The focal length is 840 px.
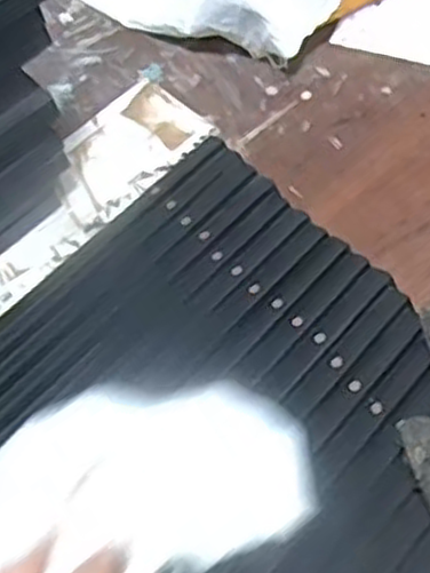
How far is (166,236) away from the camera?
0.52m

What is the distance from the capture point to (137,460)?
0.44 meters

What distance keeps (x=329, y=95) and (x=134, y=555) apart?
34.9cm

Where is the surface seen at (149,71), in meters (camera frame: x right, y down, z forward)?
(-0.051, -0.167, 0.645)

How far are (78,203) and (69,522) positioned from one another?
207 millimetres

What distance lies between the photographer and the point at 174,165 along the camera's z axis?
55.0 centimetres

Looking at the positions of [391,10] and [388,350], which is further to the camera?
[391,10]

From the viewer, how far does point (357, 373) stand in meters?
0.46

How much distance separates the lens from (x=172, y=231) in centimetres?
51.9

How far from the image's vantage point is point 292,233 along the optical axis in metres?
0.51

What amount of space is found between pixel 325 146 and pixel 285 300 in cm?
15.2

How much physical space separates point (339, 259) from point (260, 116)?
0.537ft

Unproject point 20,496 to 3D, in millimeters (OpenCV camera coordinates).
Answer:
(-94, 101, 432)

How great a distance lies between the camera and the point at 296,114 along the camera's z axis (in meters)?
0.61

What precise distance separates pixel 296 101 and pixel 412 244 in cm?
15.0

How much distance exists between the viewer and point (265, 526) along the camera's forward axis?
41.6cm

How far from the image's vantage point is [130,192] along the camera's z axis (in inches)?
21.48

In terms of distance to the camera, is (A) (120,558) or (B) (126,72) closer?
(A) (120,558)

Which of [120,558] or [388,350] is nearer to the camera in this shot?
[120,558]

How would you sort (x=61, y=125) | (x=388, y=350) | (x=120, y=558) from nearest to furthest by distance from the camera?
(x=120, y=558) → (x=388, y=350) → (x=61, y=125)

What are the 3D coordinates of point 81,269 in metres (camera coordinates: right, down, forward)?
(-0.080, -0.011, 0.521)

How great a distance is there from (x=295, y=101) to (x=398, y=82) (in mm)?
78

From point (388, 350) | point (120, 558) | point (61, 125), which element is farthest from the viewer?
point (61, 125)
